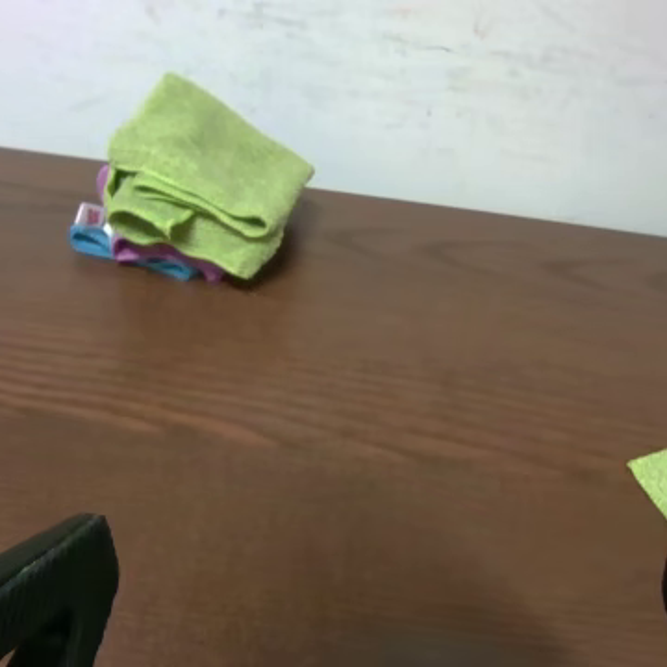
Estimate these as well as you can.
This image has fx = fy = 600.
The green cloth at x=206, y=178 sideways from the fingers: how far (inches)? 4.8 in left
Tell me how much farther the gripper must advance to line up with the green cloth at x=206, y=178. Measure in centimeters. 34.3 cm
